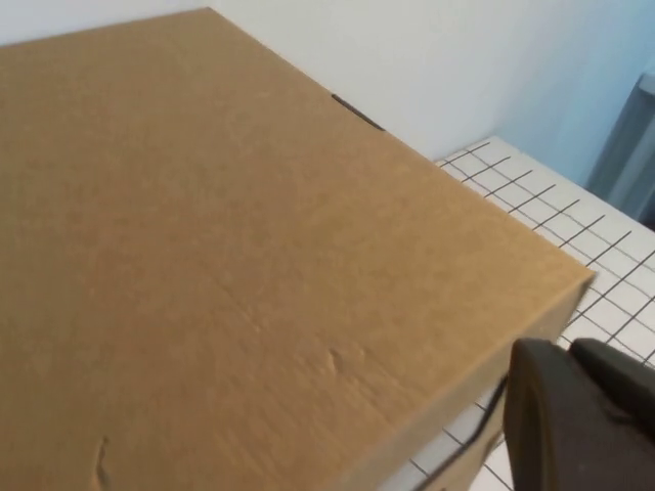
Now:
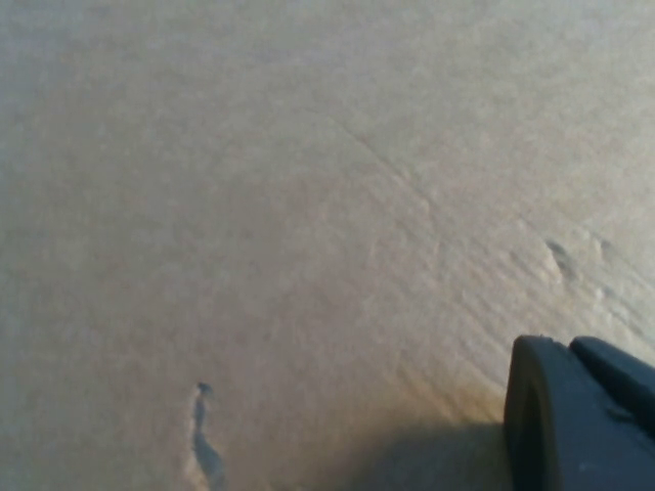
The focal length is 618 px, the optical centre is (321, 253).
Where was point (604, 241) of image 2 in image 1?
[367, 350]
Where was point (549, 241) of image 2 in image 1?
[331, 350]
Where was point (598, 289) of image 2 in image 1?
[355, 379]
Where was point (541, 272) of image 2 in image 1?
[322, 369]
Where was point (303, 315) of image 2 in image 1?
[170, 398]
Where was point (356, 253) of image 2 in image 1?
[209, 361]
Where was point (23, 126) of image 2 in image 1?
[16, 291]
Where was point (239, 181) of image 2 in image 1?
[144, 320]
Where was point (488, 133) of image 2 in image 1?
[309, 283]
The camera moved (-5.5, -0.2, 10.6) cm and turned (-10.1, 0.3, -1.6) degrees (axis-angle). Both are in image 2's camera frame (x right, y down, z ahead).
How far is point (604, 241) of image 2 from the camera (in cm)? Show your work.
Same point in image 1: (367, 350)
Lens distortion: small
With the camera's turn undone = (367, 350) rotated by (10.1, -0.3, 1.6) degrees = (362, 241)
Shift in x = 362 - 604 = -242 px
Pixels from centre = 362 - 321 = 41 px
Depth = (focal length * move right - pixels from centre * move ahead) / shift = (618 * (-5.5) - 41 * 10.6) / (-242) = (-3399 - 434.6) / (-242) = -3833.6 / (-242) = 15.8 cm
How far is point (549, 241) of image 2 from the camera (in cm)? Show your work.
Same point in image 1: (331, 350)
Lens distortion: small
With the camera's turn undone = (331, 350) rotated by (10.1, -0.3, 1.6) degrees = (326, 240)
Shift in x = 326 - 549 = -223 px
Pixels from centre = 326 - 321 = 5 px
Depth = (focal length * move right - pixels from centre * move ahead) / shift = (618 * (-5.5) - 5 * 10.6) / (-223) = (-3399 - 53) / (-223) = -3452 / (-223) = 15.5 cm
